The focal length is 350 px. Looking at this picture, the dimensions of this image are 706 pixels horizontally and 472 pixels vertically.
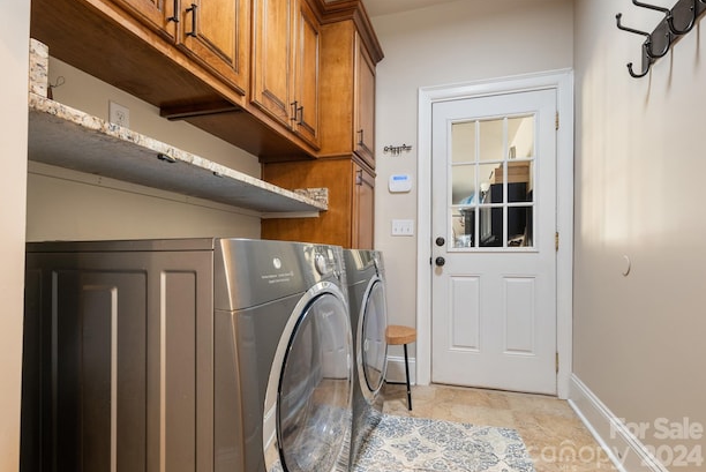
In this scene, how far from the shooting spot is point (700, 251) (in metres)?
1.00

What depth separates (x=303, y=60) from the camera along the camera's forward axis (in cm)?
187

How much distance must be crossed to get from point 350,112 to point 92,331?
1.69m

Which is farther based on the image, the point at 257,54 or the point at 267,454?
the point at 257,54

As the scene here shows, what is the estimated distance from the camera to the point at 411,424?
1846 mm

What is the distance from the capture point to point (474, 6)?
7.81 ft

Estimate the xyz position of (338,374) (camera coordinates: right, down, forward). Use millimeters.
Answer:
(-47, 466, 1157)

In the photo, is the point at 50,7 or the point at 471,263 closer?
the point at 50,7

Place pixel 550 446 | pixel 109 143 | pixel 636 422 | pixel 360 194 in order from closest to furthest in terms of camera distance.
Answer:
pixel 109 143 → pixel 636 422 → pixel 550 446 → pixel 360 194

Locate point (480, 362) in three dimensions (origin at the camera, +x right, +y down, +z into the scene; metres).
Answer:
(0.87, 0.86, 2.32)

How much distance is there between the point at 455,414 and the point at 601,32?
7.17ft

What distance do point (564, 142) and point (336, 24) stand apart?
5.27 ft

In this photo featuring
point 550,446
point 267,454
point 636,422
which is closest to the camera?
point 267,454

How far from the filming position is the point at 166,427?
691 millimetres

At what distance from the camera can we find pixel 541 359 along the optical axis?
2.21 metres

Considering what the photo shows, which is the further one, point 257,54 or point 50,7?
point 257,54

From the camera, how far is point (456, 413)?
1.97 metres

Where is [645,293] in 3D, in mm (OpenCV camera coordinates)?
(1122, 221, 1298)

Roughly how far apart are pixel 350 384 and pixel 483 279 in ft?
4.68

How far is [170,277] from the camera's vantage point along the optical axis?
69 centimetres

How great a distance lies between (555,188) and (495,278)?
0.70 metres

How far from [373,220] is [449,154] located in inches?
28.3

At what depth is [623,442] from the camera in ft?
4.65
